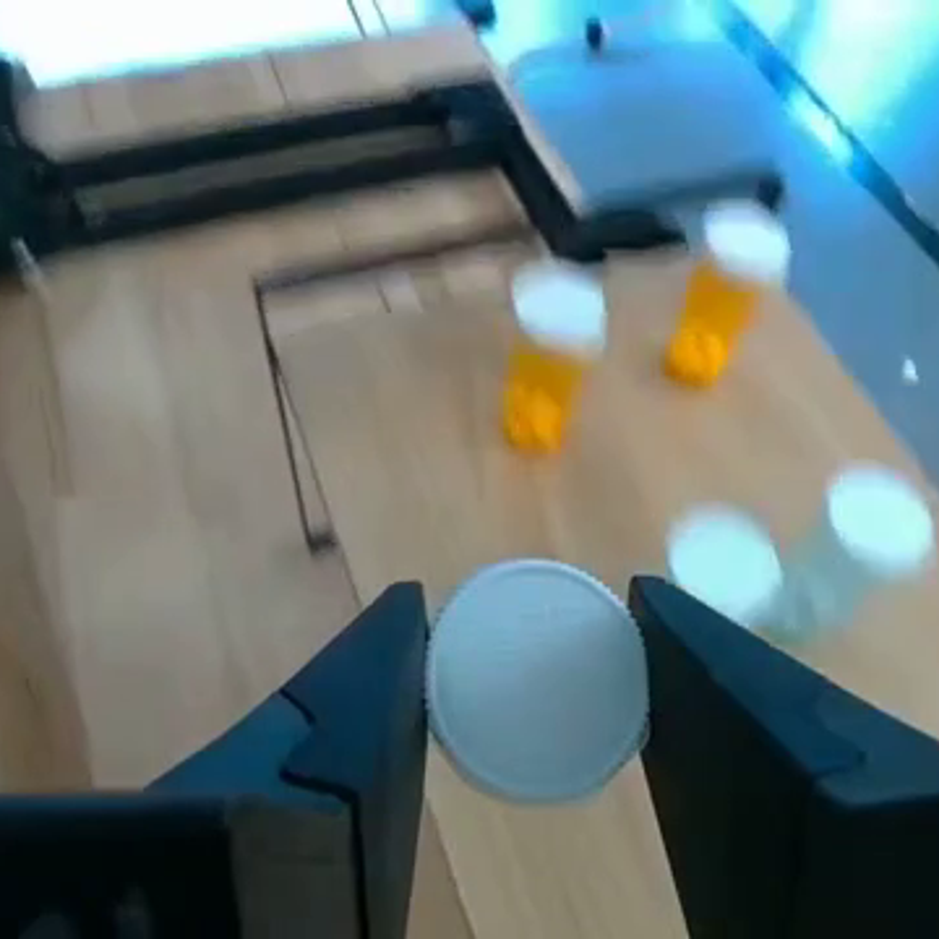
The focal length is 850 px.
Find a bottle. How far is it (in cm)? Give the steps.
Pixel: (538, 682)
Opposite edges: (537, 559), (537, 802)
Apparent size = 802 - 559 = 243 px
Actual size ≈ 2.6 cm
Depth = focal length × actual size / apparent size = 850 × 2.6 / 243 = 9.1 cm
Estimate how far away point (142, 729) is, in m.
0.370
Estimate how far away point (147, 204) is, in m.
0.529
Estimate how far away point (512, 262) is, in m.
0.537
